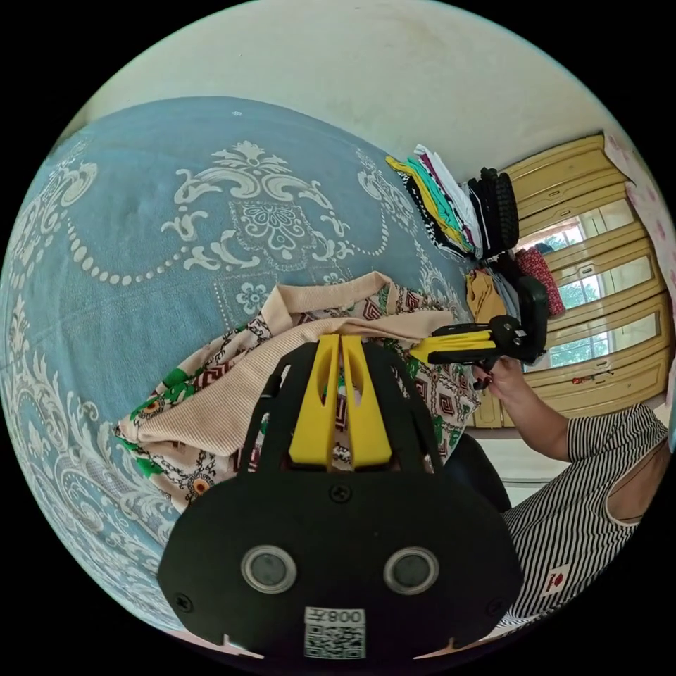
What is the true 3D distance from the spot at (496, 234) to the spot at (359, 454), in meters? My estimate is 1.329 meters.
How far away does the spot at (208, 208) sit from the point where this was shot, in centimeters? Somewhere near 21.4 centimeters.
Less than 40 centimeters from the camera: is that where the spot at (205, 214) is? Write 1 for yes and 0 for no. 1
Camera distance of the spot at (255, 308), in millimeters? Roughly 242 millimeters.
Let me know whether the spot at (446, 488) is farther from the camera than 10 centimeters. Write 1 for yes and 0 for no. 0
